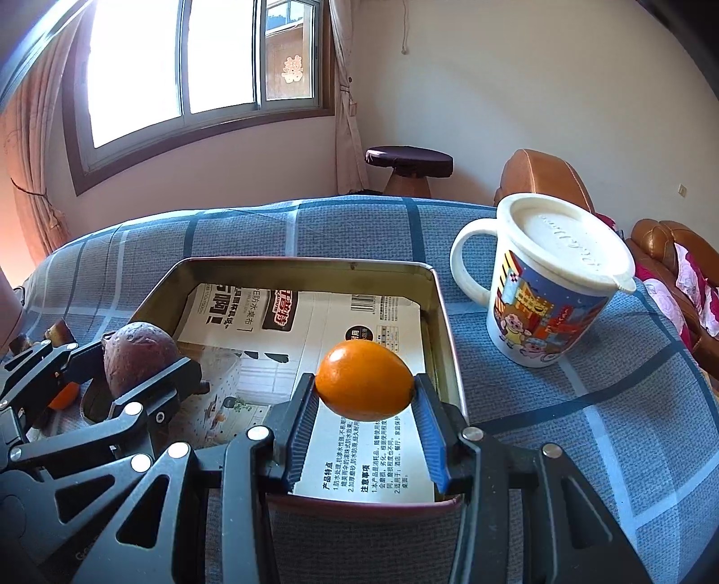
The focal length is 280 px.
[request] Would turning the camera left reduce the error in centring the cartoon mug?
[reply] no
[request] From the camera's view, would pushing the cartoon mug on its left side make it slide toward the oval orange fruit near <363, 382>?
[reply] no
